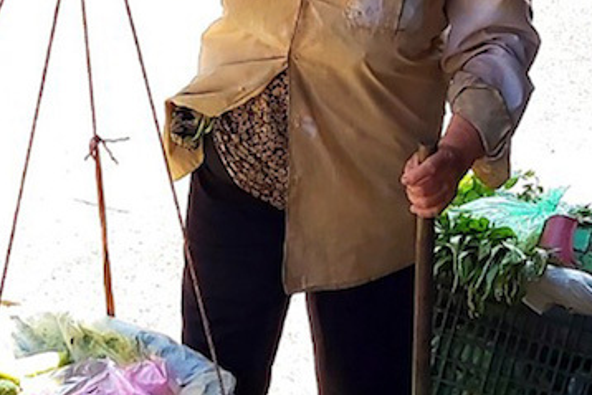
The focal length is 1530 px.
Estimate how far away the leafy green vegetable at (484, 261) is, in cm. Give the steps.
Endpoints: (434, 261), (547, 261)
Physical span ≈ 25.2 cm
Apparent span = 547 − 434 = 113 px
Distance = focal length × physical span / apparent span = 1530 × 25.2 / 113 = 341.2 cm
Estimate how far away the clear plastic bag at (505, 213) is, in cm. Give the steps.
Endpoints: (458, 210), (563, 201)
Physical span ≈ 24.9 cm
Apparent span = √((563 − 458)² + (210 − 201)²) = 105 px
Distance = focal length × physical span / apparent span = 1530 × 24.9 / 105 = 362.8 cm
